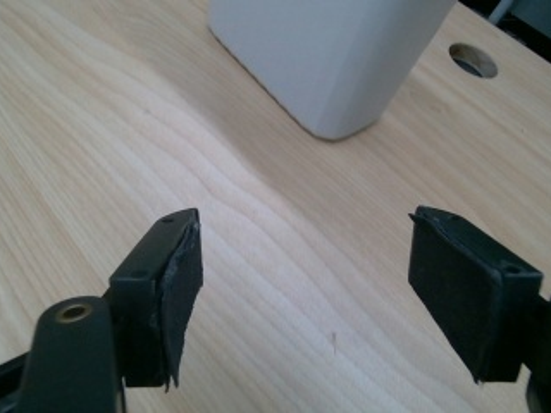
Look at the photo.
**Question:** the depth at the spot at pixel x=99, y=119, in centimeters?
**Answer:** approximately 21.4 cm

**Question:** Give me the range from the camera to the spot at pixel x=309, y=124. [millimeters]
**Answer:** approximately 236 mm

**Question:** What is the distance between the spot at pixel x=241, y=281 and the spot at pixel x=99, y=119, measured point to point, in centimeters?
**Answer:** approximately 12.5 cm

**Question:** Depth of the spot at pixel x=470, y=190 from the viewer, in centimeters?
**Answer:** approximately 25.2 cm

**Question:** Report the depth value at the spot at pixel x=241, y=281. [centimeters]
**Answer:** approximately 18.3 cm

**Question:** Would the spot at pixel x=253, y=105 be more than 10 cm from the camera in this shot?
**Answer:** yes

